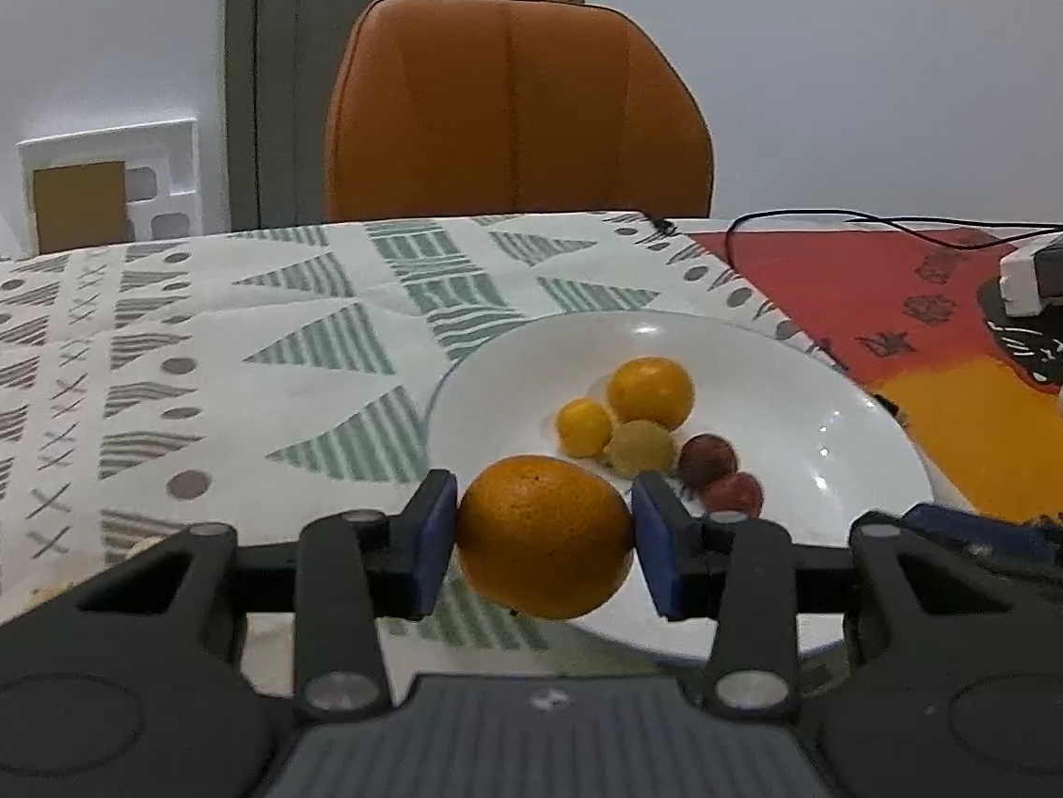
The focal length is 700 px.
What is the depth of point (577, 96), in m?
0.814
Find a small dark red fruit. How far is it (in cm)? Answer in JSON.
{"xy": [708, 457], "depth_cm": 28.1}
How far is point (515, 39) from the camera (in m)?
0.786
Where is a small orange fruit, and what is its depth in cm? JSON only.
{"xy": [542, 530], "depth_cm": 12.3}
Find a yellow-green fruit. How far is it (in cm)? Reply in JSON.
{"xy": [641, 445], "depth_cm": 28.5}
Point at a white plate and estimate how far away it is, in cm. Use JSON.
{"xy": [829, 457], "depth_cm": 29.9}
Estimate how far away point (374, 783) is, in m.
0.047
